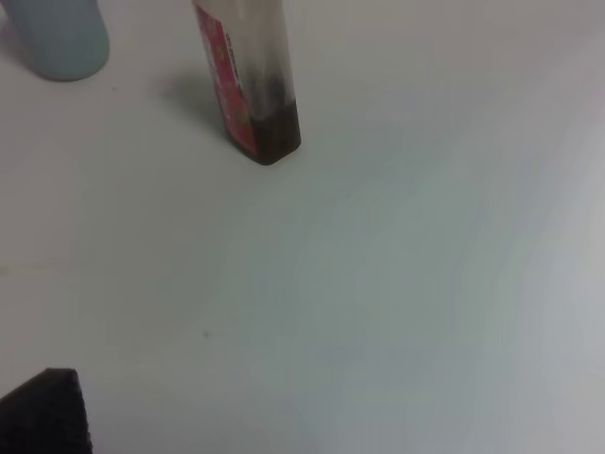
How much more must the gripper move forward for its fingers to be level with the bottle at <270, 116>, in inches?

Roughly 13.2 in.

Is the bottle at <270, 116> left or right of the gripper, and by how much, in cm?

Left 5.1 cm.

